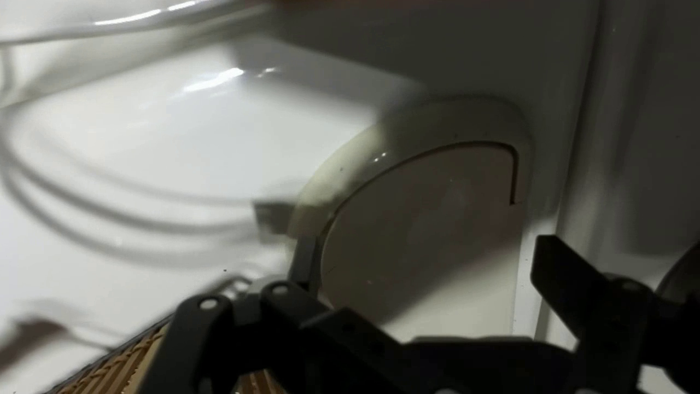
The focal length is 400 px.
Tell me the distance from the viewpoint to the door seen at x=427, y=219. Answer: 8.3 inches
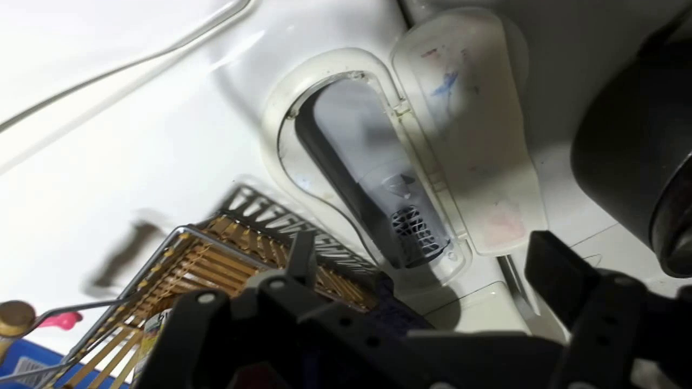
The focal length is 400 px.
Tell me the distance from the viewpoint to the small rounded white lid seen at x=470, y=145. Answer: 14.8 inches
